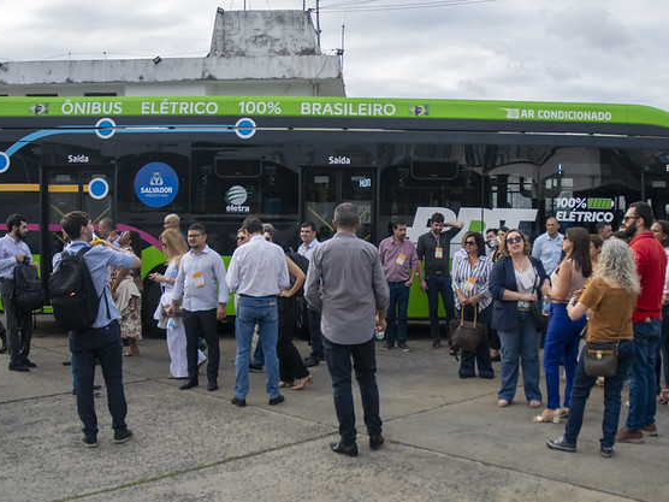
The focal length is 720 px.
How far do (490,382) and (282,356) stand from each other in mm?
2291

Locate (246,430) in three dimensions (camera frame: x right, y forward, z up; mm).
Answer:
(-735, 6064, -1497)

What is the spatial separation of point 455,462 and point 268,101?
6736 mm

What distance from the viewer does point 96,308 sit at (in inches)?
225

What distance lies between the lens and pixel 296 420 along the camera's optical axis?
6.35 meters

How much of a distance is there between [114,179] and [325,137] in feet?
10.1

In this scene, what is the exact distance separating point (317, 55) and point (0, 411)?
18063 mm

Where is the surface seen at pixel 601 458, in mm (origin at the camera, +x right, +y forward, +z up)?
(1970, 5240, -1530)

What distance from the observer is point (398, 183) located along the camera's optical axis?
33.6 ft

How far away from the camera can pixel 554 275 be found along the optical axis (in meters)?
5.97

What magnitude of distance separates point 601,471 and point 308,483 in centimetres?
204

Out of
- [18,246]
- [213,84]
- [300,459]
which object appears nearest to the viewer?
[300,459]

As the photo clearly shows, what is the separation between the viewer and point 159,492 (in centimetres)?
469

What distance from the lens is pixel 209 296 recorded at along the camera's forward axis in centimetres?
741

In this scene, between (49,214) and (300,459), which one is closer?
(300,459)

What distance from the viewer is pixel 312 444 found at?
5653mm

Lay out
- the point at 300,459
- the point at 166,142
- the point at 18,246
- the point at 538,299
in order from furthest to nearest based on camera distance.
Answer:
the point at 166,142, the point at 18,246, the point at 538,299, the point at 300,459

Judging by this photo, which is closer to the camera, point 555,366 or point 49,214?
point 555,366

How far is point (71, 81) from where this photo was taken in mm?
25251

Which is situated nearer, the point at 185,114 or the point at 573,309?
the point at 573,309

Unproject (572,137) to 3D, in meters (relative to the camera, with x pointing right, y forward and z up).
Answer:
(3.41, 10.18, 1.62)

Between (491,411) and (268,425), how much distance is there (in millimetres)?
2049

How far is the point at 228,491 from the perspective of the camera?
468 centimetres
